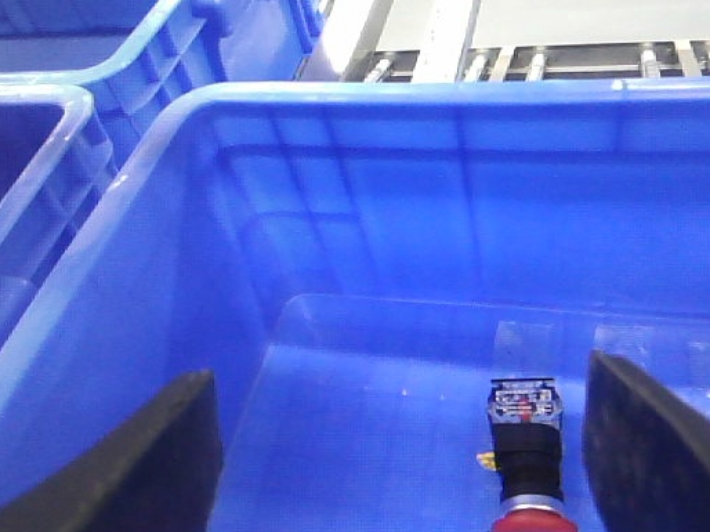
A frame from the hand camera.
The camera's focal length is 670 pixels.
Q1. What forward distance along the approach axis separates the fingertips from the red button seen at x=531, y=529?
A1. 13.1 centimeters

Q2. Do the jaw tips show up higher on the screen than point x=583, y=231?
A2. no

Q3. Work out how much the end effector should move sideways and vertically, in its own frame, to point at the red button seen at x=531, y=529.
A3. 6.0 centimeters right and 15.5 centimeters down

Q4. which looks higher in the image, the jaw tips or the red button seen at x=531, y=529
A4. the jaw tips

